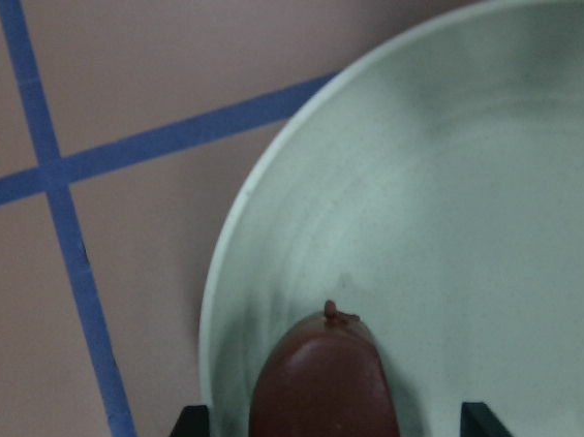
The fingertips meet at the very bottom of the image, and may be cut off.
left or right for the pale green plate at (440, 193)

right

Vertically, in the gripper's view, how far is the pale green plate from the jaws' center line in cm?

up: 7.6 centimeters

